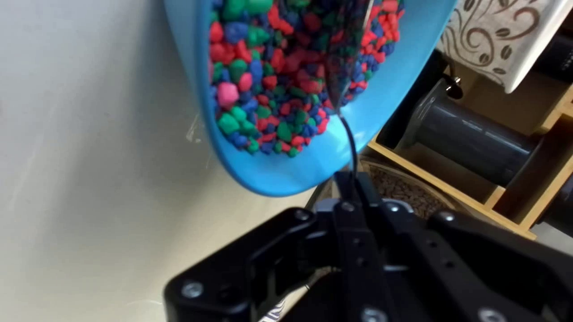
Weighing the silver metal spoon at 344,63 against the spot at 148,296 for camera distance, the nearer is the silver metal spoon at 344,63.
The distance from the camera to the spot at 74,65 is 0.12 meters.
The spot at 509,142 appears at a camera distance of 0.36 meters.
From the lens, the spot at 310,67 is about 0.16 meters away.
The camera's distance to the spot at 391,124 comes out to 0.41 meters.
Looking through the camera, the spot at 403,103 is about 0.40 meters away.
